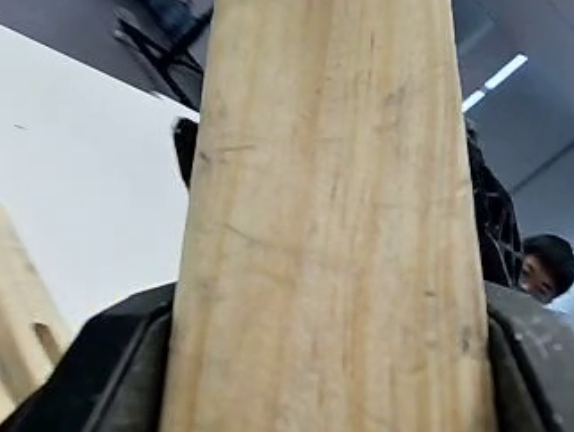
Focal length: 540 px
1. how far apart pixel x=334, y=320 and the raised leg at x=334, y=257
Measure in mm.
About 10mm.
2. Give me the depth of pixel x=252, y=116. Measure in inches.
About 3.6in.
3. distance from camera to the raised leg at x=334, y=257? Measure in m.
About 0.078m.
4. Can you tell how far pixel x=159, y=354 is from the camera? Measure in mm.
About 76mm.
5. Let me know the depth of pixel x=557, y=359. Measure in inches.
About 2.4in.
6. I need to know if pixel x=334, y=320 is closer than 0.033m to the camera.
No.
